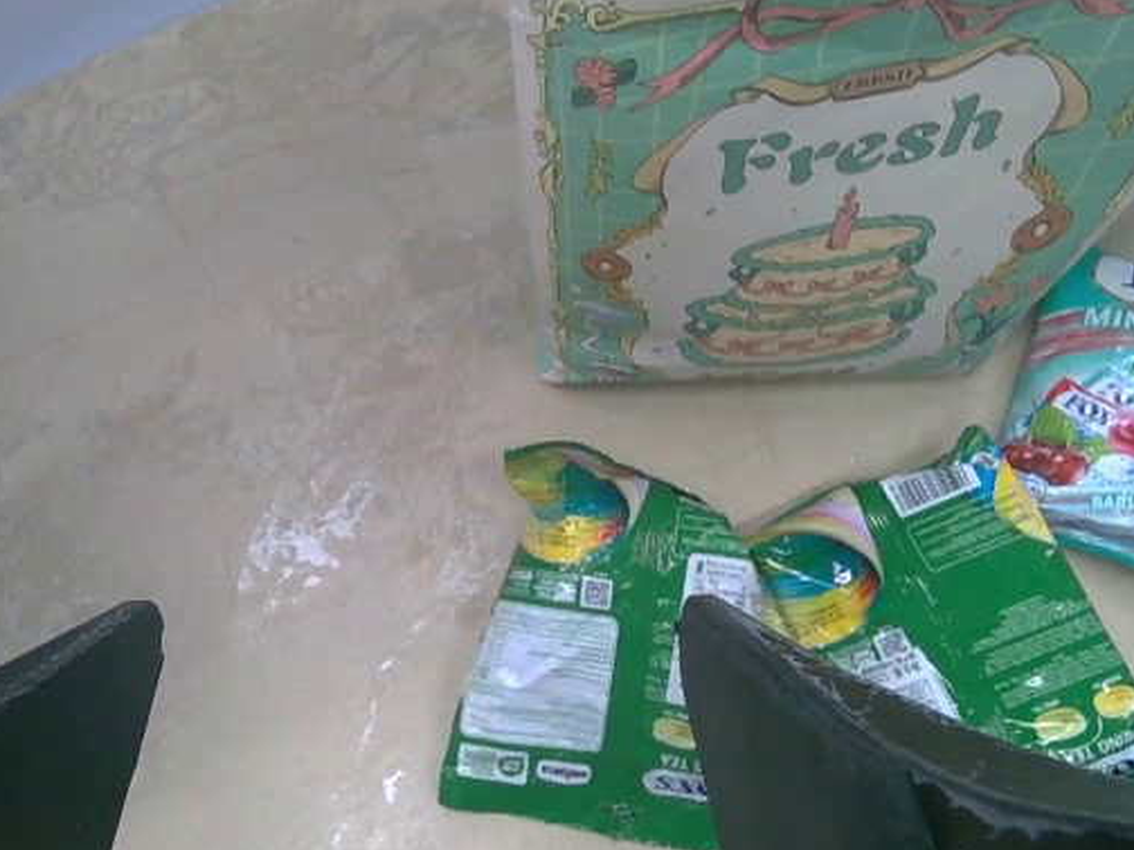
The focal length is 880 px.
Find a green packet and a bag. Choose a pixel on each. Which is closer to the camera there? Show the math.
Green packet: pixel (572, 734), depth ≈ 35.4 cm
Bag: pixel (822, 147), depth ≈ 25.8 cm
Depths: 25.8 < 35.4
Closer to the camera: bag
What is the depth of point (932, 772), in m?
0.075
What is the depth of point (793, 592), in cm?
36.2
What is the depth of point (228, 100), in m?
0.510
